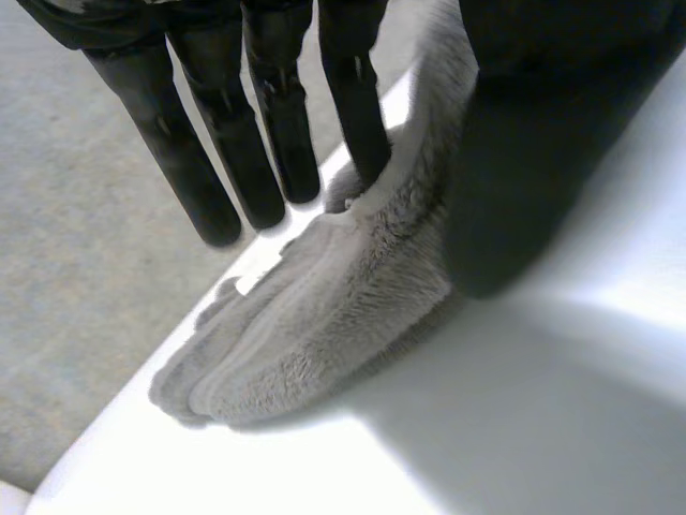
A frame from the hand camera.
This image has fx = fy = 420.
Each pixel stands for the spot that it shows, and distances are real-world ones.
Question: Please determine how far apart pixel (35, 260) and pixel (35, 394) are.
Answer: I get 0.195 m.

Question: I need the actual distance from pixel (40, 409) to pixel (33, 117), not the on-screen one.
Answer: Just about 0.412 m.

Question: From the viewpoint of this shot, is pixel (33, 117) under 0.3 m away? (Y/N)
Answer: N

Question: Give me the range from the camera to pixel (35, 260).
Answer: 0.581 m.

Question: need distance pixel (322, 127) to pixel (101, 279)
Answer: I'd say 0.425 m.

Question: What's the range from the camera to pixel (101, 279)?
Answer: Depth: 0.616 m.

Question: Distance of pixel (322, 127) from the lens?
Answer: It's roughly 0.723 m from the lens.

